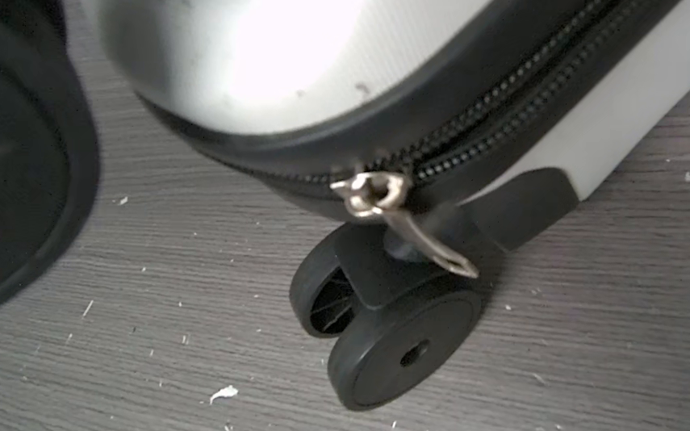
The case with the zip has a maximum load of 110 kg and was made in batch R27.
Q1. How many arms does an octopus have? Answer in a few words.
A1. Eight arms

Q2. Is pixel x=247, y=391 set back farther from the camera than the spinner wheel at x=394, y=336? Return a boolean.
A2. true

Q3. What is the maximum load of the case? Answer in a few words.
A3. 110 kg

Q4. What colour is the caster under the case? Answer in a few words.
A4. Black

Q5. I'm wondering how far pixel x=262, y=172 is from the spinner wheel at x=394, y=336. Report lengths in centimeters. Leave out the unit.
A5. 9.0

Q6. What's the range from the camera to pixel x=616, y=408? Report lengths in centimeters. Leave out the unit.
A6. 17.4

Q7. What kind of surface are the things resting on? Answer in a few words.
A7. A wood-grain surface

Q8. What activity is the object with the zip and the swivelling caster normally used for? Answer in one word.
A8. Travel

